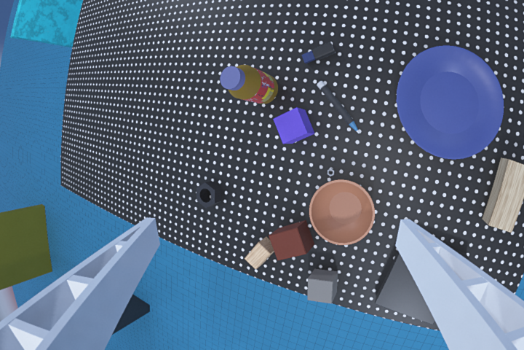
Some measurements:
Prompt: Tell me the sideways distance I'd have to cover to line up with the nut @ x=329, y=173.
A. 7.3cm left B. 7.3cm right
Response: B.

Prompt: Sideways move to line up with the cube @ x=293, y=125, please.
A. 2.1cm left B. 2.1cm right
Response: B.

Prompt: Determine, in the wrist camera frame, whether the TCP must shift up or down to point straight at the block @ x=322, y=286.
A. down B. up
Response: A.

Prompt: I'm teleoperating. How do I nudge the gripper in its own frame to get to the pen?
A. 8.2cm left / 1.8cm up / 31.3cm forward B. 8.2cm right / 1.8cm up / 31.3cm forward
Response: B.

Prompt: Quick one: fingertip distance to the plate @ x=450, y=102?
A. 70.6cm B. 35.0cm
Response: B.

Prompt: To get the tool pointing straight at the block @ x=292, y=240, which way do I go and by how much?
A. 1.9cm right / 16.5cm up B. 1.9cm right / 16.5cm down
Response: B.

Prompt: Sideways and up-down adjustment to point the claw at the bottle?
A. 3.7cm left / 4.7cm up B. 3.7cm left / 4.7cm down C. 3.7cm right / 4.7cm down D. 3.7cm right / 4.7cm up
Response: A.

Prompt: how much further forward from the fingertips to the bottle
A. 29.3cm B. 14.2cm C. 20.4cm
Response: A.

